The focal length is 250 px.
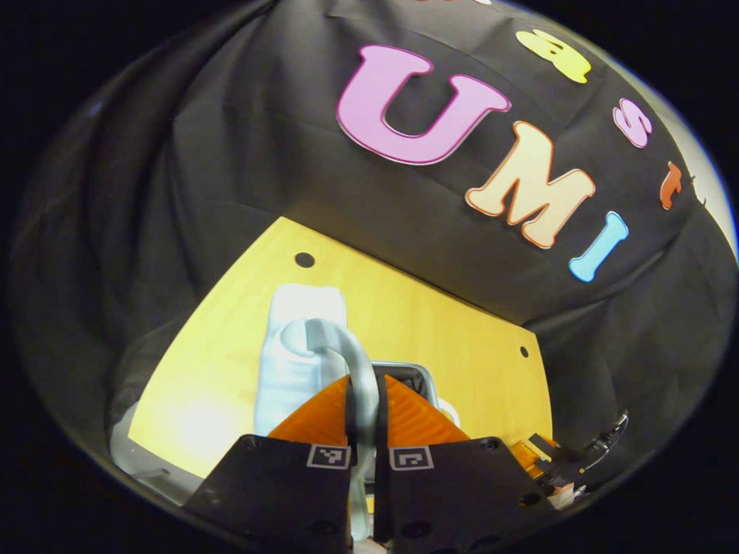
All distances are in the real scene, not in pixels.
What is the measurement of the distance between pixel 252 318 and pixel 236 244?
0.448m

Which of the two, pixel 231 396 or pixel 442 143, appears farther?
pixel 442 143

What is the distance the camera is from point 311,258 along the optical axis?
643 millimetres

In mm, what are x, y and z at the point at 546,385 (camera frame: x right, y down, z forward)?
(683, 476, 682)

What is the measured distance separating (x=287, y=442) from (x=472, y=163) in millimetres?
592

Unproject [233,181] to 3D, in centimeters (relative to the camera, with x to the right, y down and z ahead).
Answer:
(-39.7, -31.9, 59.1)

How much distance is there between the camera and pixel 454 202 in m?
0.551

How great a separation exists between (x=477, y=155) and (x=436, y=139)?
0.100 m

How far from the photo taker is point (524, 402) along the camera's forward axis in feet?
1.916

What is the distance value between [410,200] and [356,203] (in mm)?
138

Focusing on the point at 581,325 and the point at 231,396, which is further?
the point at 581,325

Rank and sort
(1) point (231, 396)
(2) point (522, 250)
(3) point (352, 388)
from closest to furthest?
1. (3) point (352, 388)
2. (1) point (231, 396)
3. (2) point (522, 250)

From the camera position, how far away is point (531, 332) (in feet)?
2.878

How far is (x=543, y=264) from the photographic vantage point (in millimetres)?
622

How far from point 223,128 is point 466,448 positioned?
0.773 meters

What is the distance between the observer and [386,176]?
0.537 meters

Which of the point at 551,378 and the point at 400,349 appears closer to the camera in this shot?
the point at 400,349

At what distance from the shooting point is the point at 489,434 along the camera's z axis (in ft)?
1.508

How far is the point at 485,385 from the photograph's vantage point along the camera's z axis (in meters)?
0.579

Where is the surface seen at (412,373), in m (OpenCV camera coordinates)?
(0.088, 0.224, 0.463)

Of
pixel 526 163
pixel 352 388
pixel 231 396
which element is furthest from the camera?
pixel 526 163

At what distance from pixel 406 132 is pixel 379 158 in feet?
0.315

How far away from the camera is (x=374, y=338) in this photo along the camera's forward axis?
0.550m
